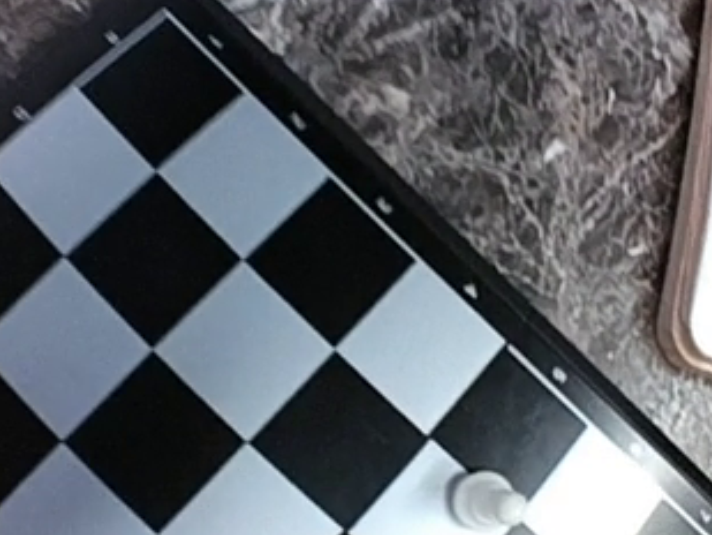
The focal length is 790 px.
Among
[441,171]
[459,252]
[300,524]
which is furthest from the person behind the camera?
[441,171]

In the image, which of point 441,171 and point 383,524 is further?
point 441,171

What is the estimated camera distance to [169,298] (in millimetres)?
189

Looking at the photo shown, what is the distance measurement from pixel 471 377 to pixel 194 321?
71mm

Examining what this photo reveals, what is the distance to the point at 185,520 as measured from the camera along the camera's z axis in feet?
0.59

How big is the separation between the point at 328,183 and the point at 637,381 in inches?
4.36

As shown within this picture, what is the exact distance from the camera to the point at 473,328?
0.669ft

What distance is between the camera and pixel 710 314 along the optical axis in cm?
23.6

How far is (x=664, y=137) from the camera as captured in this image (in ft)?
0.81

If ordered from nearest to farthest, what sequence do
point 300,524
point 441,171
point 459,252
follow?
point 300,524, point 459,252, point 441,171

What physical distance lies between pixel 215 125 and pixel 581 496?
138 mm

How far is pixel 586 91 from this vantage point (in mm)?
244

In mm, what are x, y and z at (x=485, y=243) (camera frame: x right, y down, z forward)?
(37, -7, 227)

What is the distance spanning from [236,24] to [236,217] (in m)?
0.06

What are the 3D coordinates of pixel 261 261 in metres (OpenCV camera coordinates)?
(-0.023, -0.001, 0.196)

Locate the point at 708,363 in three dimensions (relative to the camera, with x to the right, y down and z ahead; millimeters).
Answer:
(106, 30, 222)

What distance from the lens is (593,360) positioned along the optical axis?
0.23 meters

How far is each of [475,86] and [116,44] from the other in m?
0.11

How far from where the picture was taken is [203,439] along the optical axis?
0.18 meters

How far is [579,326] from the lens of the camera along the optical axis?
228 millimetres

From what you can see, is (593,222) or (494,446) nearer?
(494,446)

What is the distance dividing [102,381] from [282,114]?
0.08 m

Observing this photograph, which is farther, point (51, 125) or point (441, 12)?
point (441, 12)
